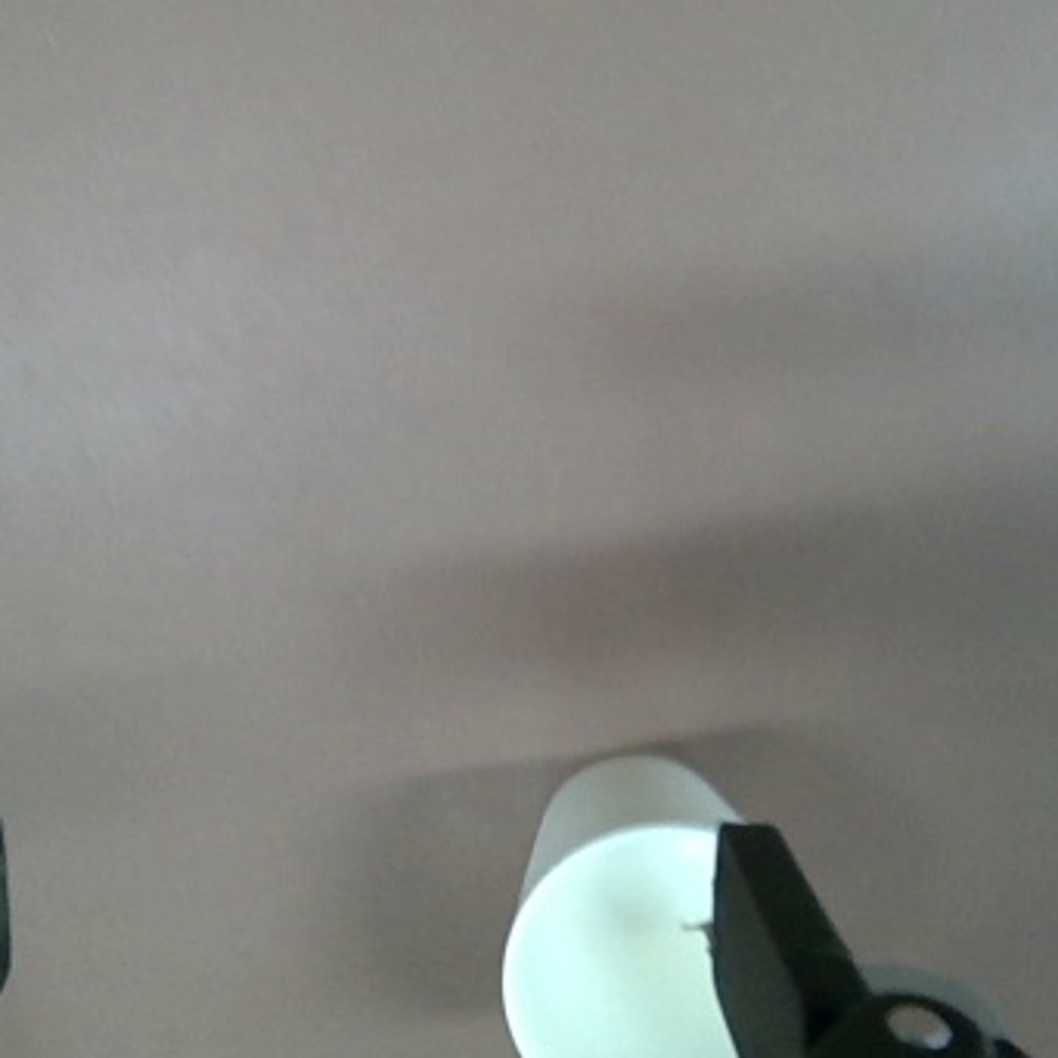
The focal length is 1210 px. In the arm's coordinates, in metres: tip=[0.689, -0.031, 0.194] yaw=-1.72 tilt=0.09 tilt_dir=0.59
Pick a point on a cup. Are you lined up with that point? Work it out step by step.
Cup: pixel (612, 981)
Where the gripper would land: (441, 626)
Offset right in the picture ≈ 0.044 m
Offset up in the picture ≈ -0.069 m
Picture right, in the arm's axes = (cos(yaw), sin(yaw)) = (cos(-1.72), sin(-1.72)) = (-0.149, -0.989)
Picture up, in the arm's axes = (-sin(yaw), cos(yaw)) = (0.989, -0.149)
Move = offset right × picture right + offset up × picture up = 0.044 × (-0.149, -0.989) + (-0.069) × (0.989, -0.149) = (-0.075, -0.033) m
New position = tip + move = (0.689, -0.031) + (-0.075, -0.033) = (0.614, -0.064) m
Length of the move = √((-0.075)² + (-0.033)²) = 0.082 m
Lined up (within 0.02 m)? 0.082 ≥ 0.02, so no
